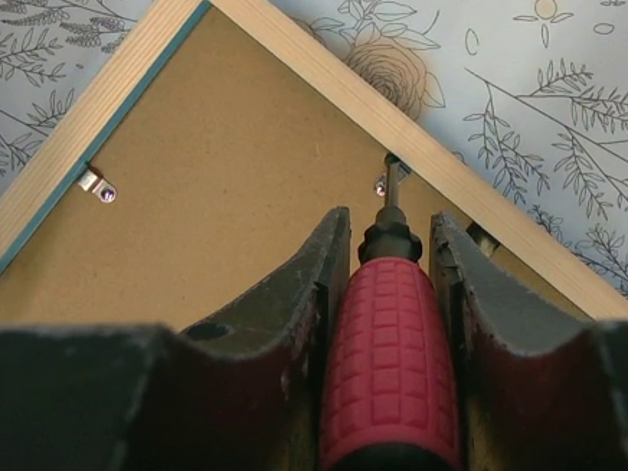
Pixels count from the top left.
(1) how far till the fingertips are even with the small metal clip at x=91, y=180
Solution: about 0.058 m
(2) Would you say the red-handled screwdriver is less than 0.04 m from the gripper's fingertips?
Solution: no
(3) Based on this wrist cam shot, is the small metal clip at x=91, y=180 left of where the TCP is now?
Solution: yes
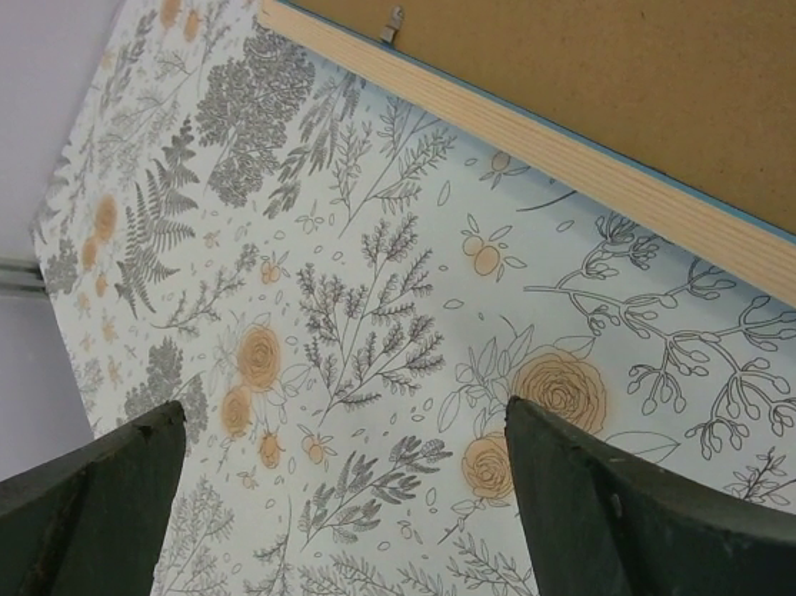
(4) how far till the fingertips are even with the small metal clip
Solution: about 0.202 m
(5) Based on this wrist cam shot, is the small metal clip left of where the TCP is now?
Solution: no
